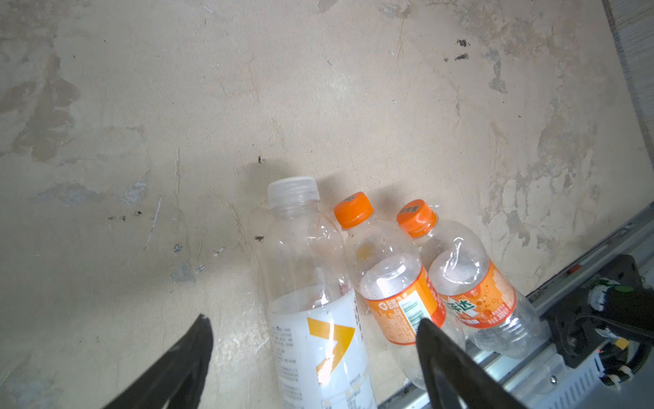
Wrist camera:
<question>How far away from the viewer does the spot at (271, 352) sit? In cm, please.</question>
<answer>Roughly 19.5 cm.</answer>
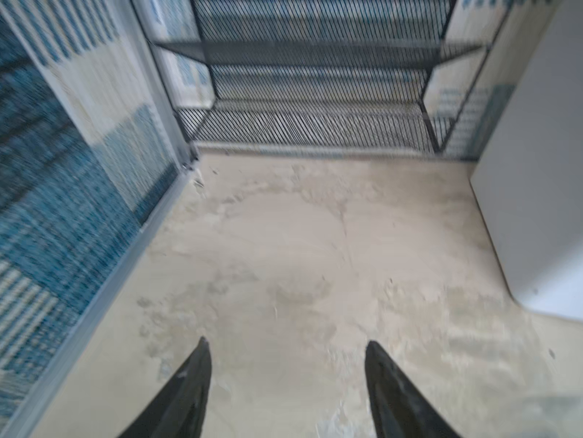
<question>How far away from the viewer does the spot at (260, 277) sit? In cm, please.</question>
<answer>Roughly 28.0 cm.</answer>
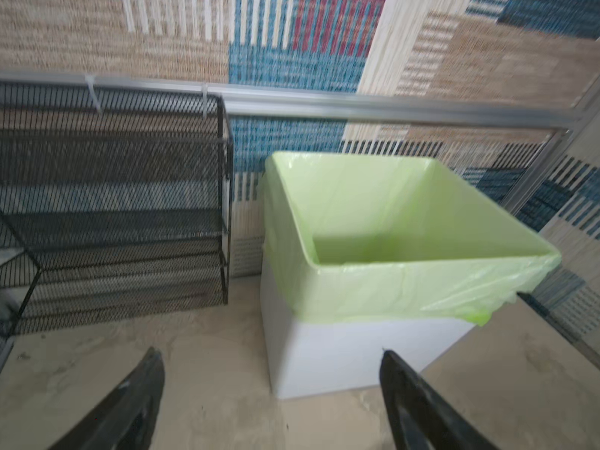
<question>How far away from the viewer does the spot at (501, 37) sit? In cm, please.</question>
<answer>Roughly 45.3 cm.</answer>
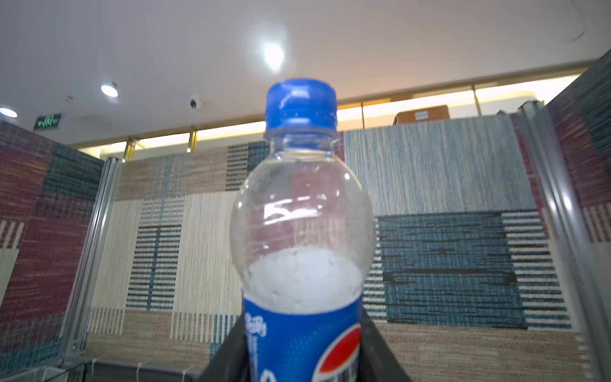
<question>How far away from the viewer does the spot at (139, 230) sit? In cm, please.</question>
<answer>Roughly 64.6 cm.</answer>
